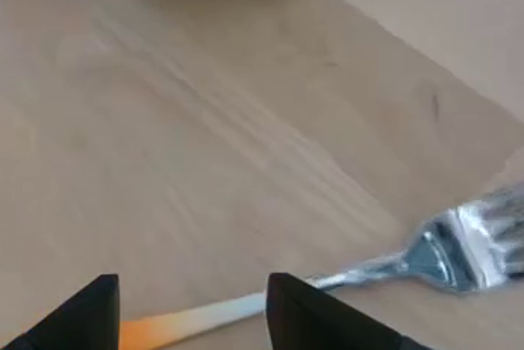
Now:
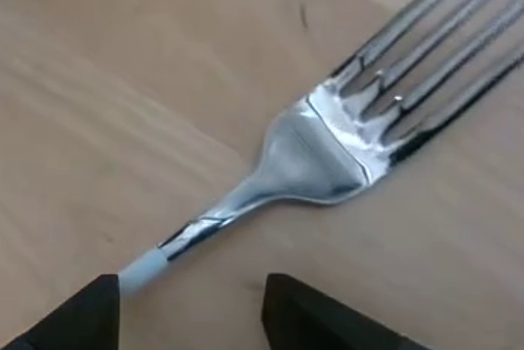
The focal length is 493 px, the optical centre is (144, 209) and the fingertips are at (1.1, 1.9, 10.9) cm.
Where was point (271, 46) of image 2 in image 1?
[410, 126]
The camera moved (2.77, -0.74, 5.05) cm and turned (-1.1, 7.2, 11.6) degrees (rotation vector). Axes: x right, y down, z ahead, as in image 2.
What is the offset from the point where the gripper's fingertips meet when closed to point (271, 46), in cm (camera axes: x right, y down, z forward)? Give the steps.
In image 1: (410, 126)
Lens distortion: small
Corrected for the turn = (410, 126) rotated by (1.1, -7.2, -11.6) degrees = (315, 78)
Disparity in x = 315 − 271 = 44 px
Pixels from centre = 315 − 144 = 171 px
Depth = (focal length × move right − pixels from centre × move ahead) / disparity = (493 × 2.77 − 171 × 5.05) / 44 = (1365.61 − 863.55) / 44 = 502.06 / 44 = 11.4 cm
Right of the camera = (x − centre x) × depth / focal length = (271 − 144) × 11.4 / 493 = 2.9 cm
Down from the camera = (y − centre y) × depth / focal length = (46 − 209) × 11.4 / 493 = -3.8 cm
From the fingertips = (right, down, depth) − fingertips = (2.9, -3.8, 11.4) − (1.1, 1.9, 10.9) = (1.8, -5.7, 0.5) cm
Between the fingers? no
